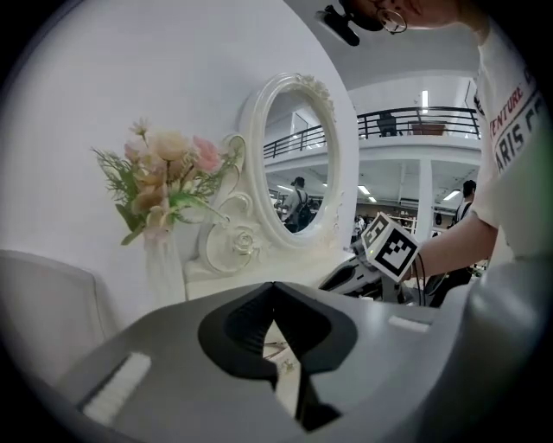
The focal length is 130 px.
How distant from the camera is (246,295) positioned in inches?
3.14

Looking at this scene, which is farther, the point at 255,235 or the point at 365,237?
the point at 255,235

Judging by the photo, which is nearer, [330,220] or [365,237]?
[365,237]

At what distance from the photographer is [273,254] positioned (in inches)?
14.96

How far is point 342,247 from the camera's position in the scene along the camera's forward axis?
2.536 feet

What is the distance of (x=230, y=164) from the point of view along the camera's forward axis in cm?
25.1

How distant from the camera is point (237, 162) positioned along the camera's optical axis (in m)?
0.258

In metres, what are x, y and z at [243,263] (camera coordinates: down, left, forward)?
(0.107, 0.076, 0.305)

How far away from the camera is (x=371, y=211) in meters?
4.818

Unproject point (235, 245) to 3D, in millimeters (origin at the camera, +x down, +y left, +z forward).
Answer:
(56, 84, 272)

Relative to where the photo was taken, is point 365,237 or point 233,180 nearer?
point 365,237

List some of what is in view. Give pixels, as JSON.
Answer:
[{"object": "ornate white mirror", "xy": [308, 169]}]

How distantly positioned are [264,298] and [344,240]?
83.1 centimetres

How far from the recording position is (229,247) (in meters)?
0.274

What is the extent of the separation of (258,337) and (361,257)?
0.206 m

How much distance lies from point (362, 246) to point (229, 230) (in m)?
0.265

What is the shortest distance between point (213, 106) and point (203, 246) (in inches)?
12.37

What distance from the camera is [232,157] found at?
0.825ft
